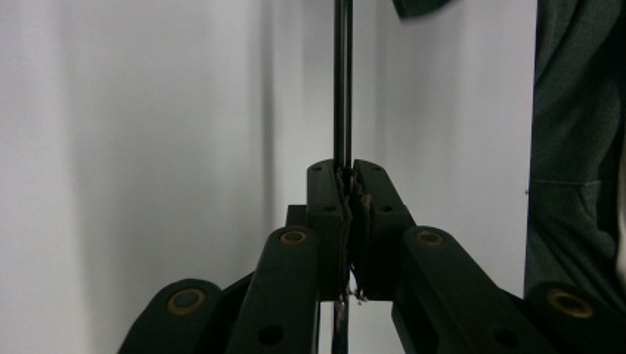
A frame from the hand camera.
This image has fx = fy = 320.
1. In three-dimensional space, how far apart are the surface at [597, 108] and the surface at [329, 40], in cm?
Just about 22.0 cm.
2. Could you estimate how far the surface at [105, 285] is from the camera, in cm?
About 18.3 cm.
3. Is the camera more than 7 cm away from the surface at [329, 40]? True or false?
true
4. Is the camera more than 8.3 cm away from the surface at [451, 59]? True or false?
true
